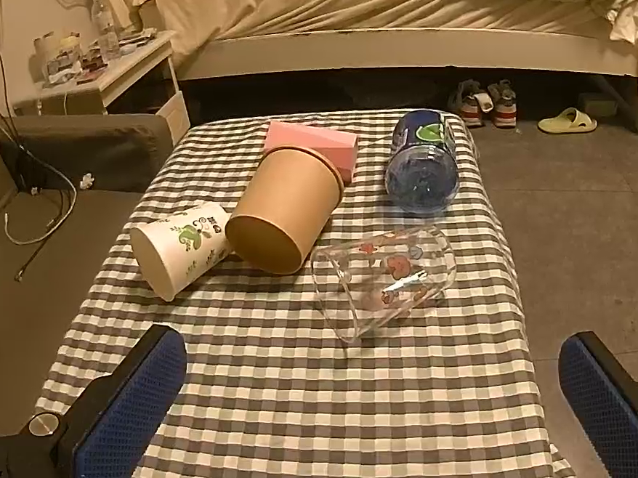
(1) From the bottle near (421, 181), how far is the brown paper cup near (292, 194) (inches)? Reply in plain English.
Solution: Roughly 5.0 inches in a straight line.
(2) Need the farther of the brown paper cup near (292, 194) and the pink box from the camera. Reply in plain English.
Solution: It's the pink box.
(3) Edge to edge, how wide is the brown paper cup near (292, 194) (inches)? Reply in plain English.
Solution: The brown paper cup near (292, 194): about 2.9 inches.
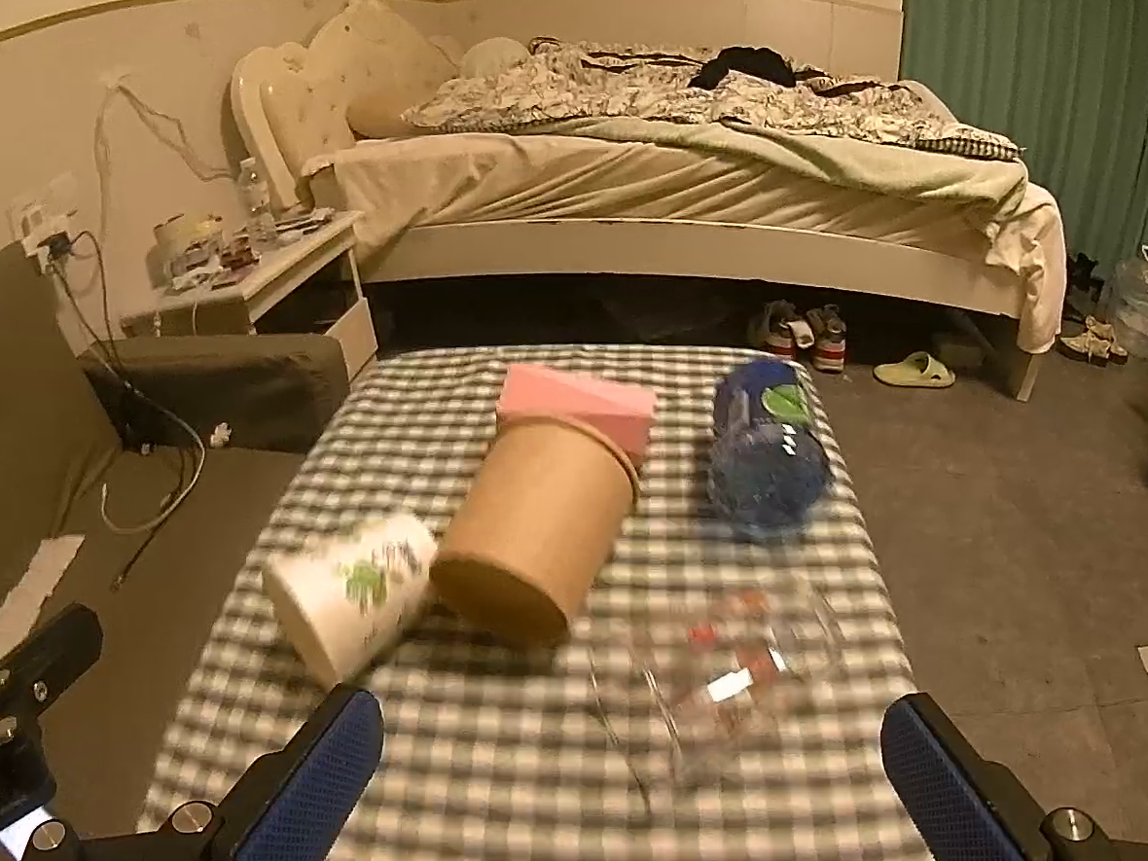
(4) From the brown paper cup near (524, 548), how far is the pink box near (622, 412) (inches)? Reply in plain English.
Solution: Roughly 5.5 inches in a straight line.
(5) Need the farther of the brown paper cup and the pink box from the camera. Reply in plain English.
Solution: It's the pink box.
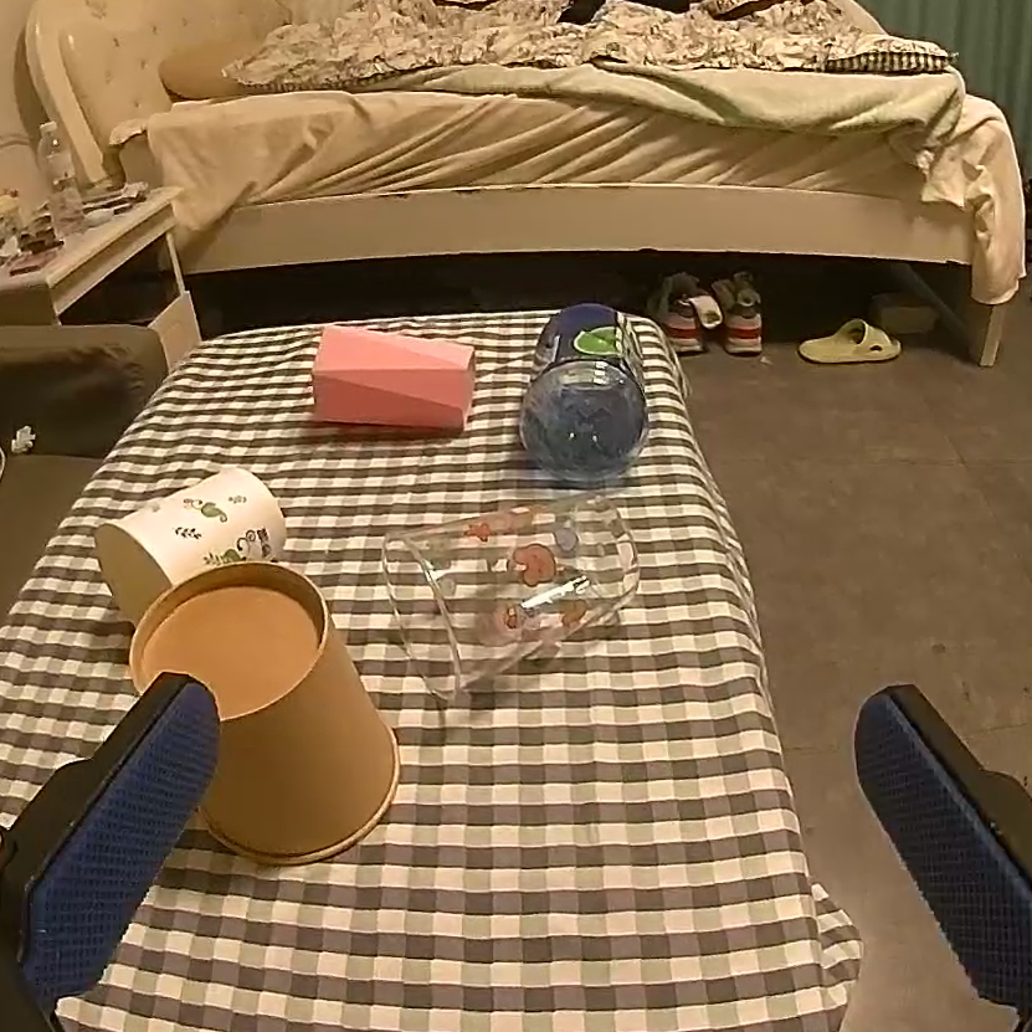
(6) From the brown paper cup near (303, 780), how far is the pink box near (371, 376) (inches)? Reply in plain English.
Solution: Roughly 10.8 inches in a straight line.
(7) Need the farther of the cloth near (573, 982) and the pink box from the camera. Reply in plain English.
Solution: It's the pink box.
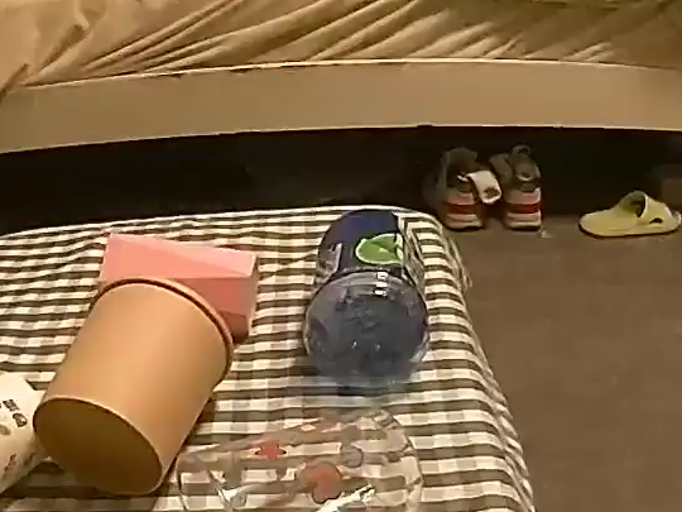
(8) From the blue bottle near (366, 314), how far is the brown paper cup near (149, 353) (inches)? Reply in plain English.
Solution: Roughly 4.9 inches in a straight line.
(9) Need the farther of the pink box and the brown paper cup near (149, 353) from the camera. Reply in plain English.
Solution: It's the pink box.
